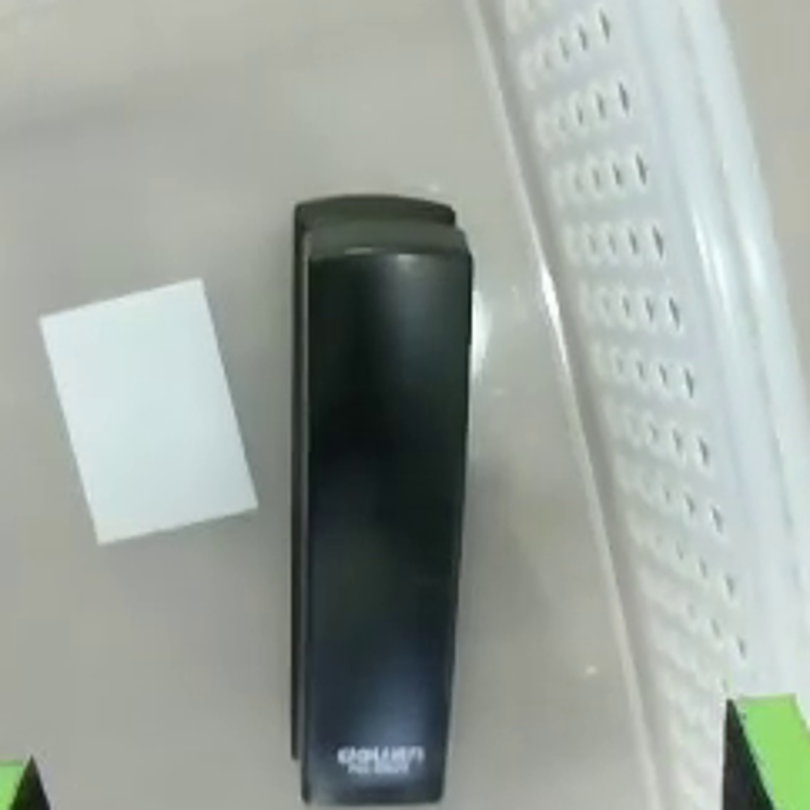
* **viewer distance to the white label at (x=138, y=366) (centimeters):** 25
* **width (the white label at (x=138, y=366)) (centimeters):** 4
